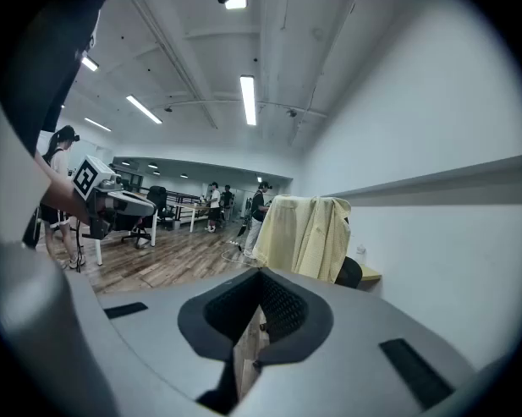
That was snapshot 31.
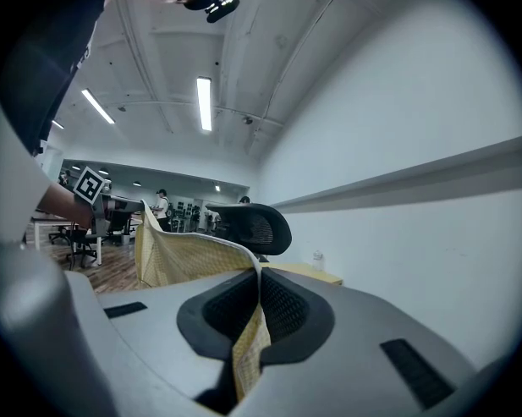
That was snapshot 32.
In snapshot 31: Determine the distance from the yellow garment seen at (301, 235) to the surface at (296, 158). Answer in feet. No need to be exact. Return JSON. {"result_ft": 12}
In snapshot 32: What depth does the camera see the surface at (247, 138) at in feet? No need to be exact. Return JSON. {"result_ft": 10}
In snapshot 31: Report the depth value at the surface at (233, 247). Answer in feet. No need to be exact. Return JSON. {"result_ft": 10}
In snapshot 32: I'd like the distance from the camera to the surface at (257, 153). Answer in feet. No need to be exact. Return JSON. {"result_ft": 12}
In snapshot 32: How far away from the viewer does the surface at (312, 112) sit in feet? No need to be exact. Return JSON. {"result_ft": 4}
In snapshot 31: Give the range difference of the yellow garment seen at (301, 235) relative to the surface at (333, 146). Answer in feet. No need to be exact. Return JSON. {"result_ft": -4}
